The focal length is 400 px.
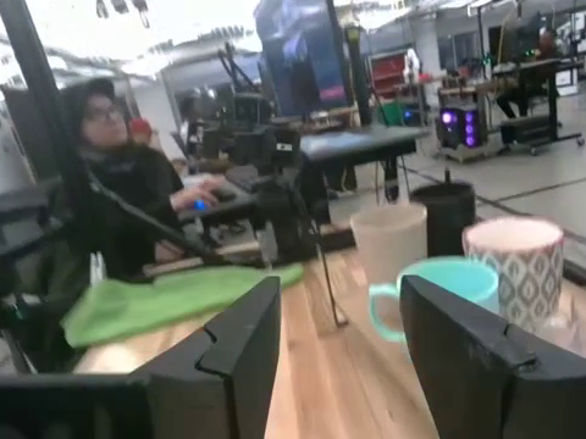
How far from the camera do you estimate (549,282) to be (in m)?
0.35

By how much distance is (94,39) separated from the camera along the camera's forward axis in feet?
14.16

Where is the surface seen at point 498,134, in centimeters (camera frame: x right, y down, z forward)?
(245.4, -101.3, 466.1)

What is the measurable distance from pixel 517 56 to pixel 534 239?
491.2 centimetres

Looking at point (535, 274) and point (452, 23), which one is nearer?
point (535, 274)

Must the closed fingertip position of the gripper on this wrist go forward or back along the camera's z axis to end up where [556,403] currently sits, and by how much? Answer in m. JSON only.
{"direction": "back", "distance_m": 0.059}

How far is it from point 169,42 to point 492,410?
491.3cm

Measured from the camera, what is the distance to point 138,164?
1.38m

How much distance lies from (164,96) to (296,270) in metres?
4.36

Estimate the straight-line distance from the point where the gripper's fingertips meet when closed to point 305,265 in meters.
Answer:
0.68

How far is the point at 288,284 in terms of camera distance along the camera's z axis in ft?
2.34

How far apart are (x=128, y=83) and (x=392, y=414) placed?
4.85 meters

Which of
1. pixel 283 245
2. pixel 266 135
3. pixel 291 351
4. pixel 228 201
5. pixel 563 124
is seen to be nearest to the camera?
pixel 291 351

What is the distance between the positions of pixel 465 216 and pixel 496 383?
0.44 m

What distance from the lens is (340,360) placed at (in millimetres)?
490

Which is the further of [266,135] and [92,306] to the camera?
[92,306]

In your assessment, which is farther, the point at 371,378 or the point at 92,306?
the point at 92,306

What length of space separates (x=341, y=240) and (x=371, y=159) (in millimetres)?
417

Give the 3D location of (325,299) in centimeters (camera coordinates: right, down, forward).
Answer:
(5.2, 12.9, 63.9)

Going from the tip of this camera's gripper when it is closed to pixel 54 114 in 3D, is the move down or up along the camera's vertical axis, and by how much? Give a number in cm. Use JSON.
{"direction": "up", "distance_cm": 20.3}

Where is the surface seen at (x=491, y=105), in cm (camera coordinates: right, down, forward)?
(243.2, -140.0, 479.1)

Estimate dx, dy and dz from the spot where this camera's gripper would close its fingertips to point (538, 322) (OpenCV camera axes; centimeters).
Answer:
(22.3, 8.0, 26.4)

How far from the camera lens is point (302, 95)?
128.3 centimetres

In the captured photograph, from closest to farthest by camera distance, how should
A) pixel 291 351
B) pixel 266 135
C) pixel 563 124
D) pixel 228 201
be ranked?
pixel 291 351
pixel 266 135
pixel 228 201
pixel 563 124

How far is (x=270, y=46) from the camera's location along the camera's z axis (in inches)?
56.36

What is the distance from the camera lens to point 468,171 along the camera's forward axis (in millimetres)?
4243

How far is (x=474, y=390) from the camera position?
69mm
